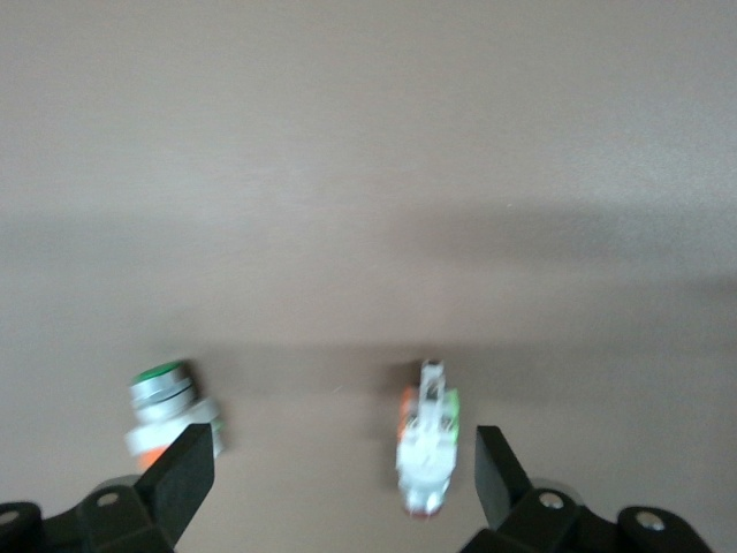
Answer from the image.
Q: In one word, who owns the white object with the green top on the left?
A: Unknown
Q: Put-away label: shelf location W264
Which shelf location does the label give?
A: The label gives shelf location W264.
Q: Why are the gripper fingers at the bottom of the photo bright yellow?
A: They aren't yellow; the gripper fingers are black.
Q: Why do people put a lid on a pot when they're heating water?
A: A lid traps heat and steam, so the water boils faster.
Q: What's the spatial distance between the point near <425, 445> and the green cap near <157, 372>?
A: Roughly 16.1 centimeters in a straight line.
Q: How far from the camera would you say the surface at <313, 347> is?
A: Depth: 26.9 centimeters.
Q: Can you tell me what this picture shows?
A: Two small, mostly white objects with green and orange parts sit on a plain greyish surface, with black gripper fingers at the bottom corners.
